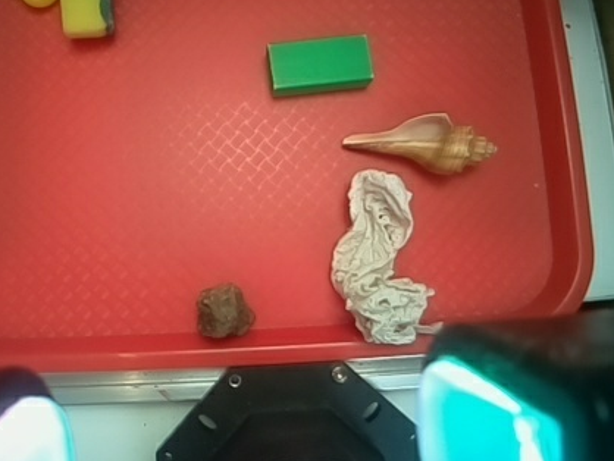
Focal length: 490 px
**Tell me the distance from the viewpoint to the surface at (226, 110). Report lengths in inches. Leave out the unit.**
11.9

**What distance is the rock at pixel (224, 309) from the camera at? Report lengths in inches. Leave out the unit.**
10.4

**How distant is the surface at (572, 38) from the rock at pixel (224, 309)? Report lengths in inches. Leave out the unit.**
12.0

**Compute the depth of the surface at (284, 225) in camera coordinates. Report lengths in inches. Leave out the unit.**
11.8

**Need depth of the surface at (197, 228) from the camera. Report lengths in inches. Leave out the unit.**
11.6

**If I'm looking through this camera, how far away is the surface at (561, 25)? Report lengths in inches. Leave out the unit.**
12.9

**Can you measure the surface at (561, 25) to the surface at (406, 322)? Report lengths in inches. Leave out the unit.**
8.9

